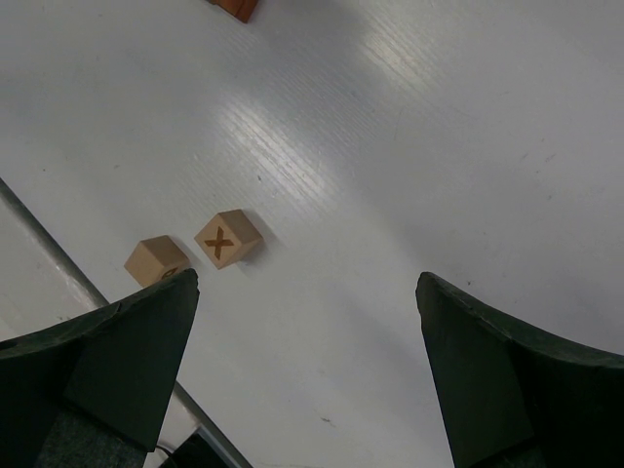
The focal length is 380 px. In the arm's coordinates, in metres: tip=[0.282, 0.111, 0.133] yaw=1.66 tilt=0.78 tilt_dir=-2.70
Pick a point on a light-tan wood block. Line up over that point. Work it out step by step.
Light-tan wood block: at (228, 238)
Spot straight below the gripper: (372, 232)
Error right in the image ≈ -0.096 m
Error up in the image ≈ -0.004 m
Image right, in the arm's axes = (cos(yaw), sin(yaw)) = (cos(1.66), sin(1.66)) = (-0.089, 0.996)
Image up, in the arm's axes = (-sin(yaw), cos(yaw)) = (-0.996, -0.089)
Move = error right · image right + error up · image up = -0.096 · (-0.089, 0.996) + (-0.004) · (-0.996, -0.089) = (0.013, -0.095) m
Target = tip + move = (0.282, 0.111) + (0.013, -0.095) = (0.295, 0.016) m
Distance to move = √(0.013² + (-0.095)²) = 0.096 m
Lined up to begin with (within 0.02 m)? 0.096 ≥ 0.02, so no
